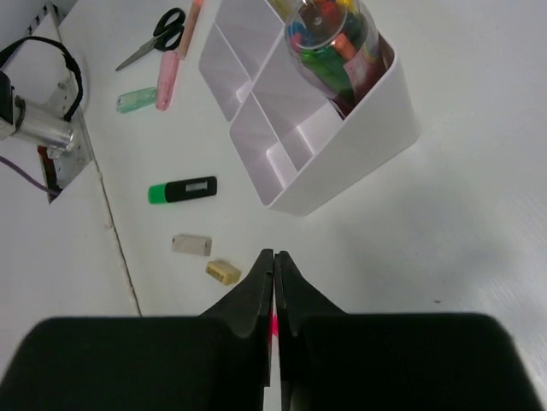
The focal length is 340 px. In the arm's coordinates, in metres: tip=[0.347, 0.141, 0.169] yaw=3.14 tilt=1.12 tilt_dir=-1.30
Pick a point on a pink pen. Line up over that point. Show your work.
Pink pen: at (169, 60)
Spot straight below the gripper: (373, 266)
Gap right in the image ≈ -0.262 m
Gap up in the image ≈ 0.294 m
Image right, in the arm's axes = (cos(yaw), sin(yaw)) = (cos(3.14), sin(3.14)) = (-1.000, 0.002)
Image up, in the arm's axes = (-sin(yaw), cos(yaw)) = (-0.002, -1.000)
Move = gap right * image right + gap up * image up = -0.262 * (-1.000, 0.002) + 0.294 * (-0.002, -1.000) = (0.261, -0.295) m
New position = tip + move = (0.347, 0.141) + (0.261, -0.295) = (0.608, -0.154) m
Length of the move = sqrt(0.261^2 + (-0.295)^2) = 0.394 m
Lined up before the move (within 0.02 m)? 0.394 >= 0.02, so no
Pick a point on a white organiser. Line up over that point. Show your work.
White organiser: at (299, 134)
Spot straight below the gripper: (373, 266)
Gap right in the image ≈ -0.068 m
Gap up in the image ≈ 0.142 m
Image right, in the arm's axes = (cos(yaw), sin(yaw)) = (cos(3.14), sin(3.14)) = (-1.000, 0.002)
Image up, in the arm's axes = (-sin(yaw), cos(yaw)) = (-0.002, -1.000)
Move = gap right * image right + gap up * image up = -0.068 * (-1.000, 0.002) + 0.142 * (-0.002, -1.000) = (0.068, -0.142) m
New position = tip + move = (0.347, 0.141) + (0.068, -0.142) = (0.415, -0.001) m
Length of the move = sqrt(0.068^2 + (-0.142)^2) = 0.157 m
Lined up before the move (within 0.02 m)? 0.157 >= 0.02, so no
